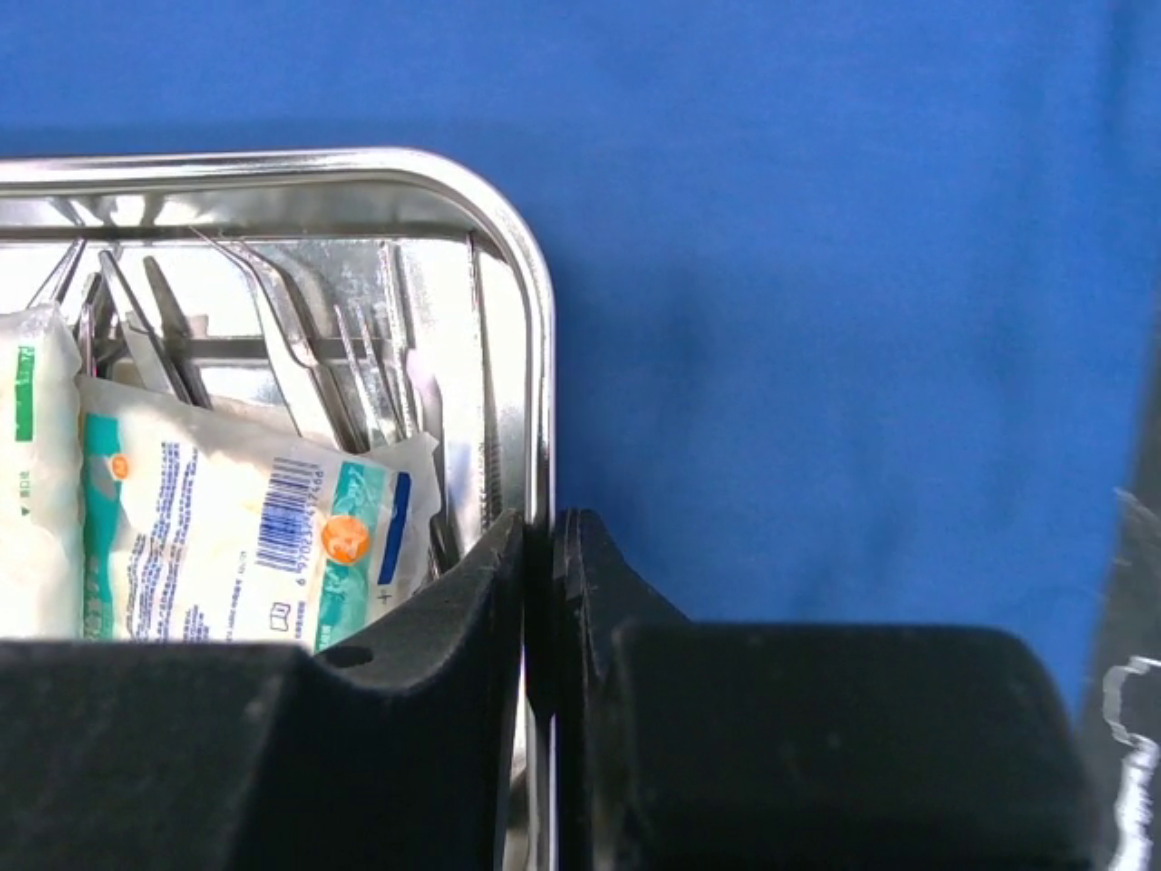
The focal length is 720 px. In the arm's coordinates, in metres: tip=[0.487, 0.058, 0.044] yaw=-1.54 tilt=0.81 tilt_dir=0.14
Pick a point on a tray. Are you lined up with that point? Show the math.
Tray: pixel (332, 216)
Where the gripper would land if lowered vertically: (543, 522)
Gap right in the picture ≈ -0.049 m
Gap up in the picture ≈ 0.066 m
Picture right, in the arm's axes = (cos(yaw), sin(yaw)) = (cos(-1.54), sin(-1.54)) = (0.031, -1.000)
Picture up, in the arm's axes = (-sin(yaw), cos(yaw)) = (1.000, 0.031)
Move = gap right × picture right + gap up × picture up = -0.049 × (0.031, -1.000) + 0.066 × (1.000, 0.031) = (0.064, 0.051) m
New position = tip + move = (0.487, 0.058) + (0.064, 0.051) = (0.551, 0.109) m
Length of the move = √(0.064² + 0.051²) = 0.082 m
Lined up (within 0.02 m)? 0.082 ≥ 0.02, so no
